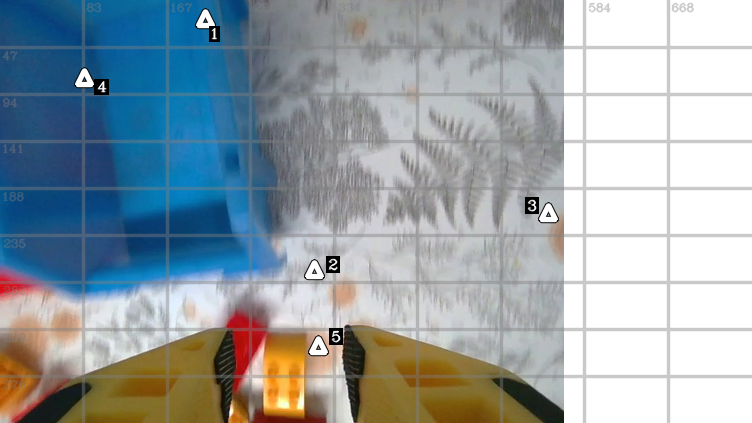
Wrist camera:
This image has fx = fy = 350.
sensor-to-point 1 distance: 16.7 cm
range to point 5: 27.5 cm
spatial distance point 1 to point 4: 16.6 cm
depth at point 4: 27.6 cm
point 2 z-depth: 27.4 cm
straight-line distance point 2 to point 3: 17.7 cm
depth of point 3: 24.9 cm
